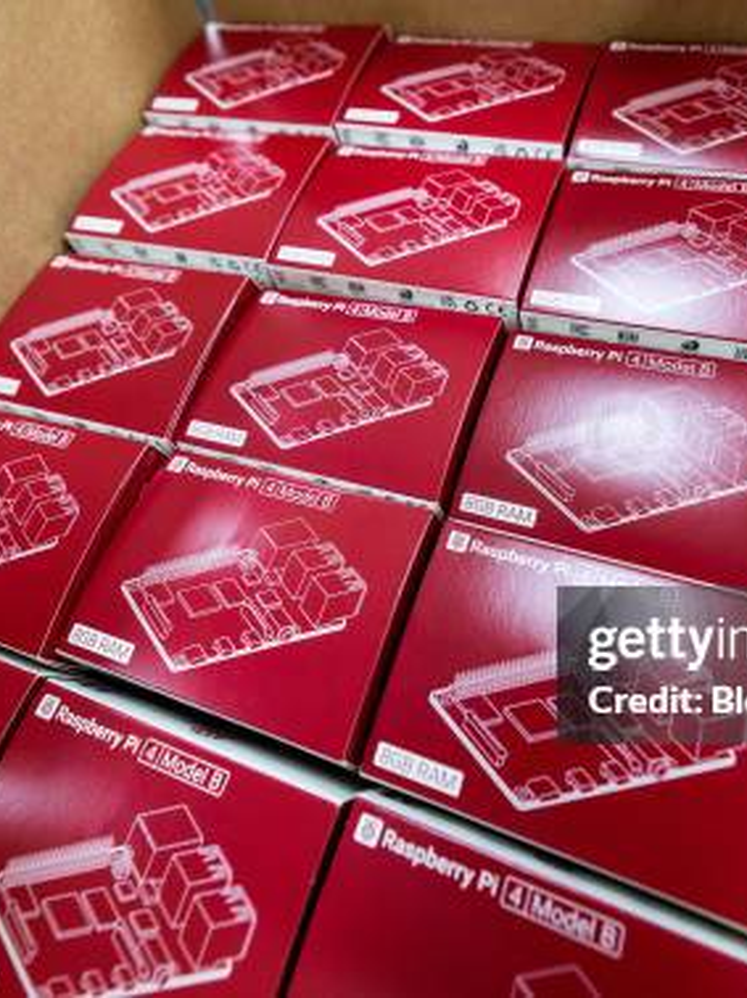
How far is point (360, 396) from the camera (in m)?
0.241
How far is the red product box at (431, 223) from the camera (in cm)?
26.3
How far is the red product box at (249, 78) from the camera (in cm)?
32.2
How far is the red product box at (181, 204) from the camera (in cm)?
29.5
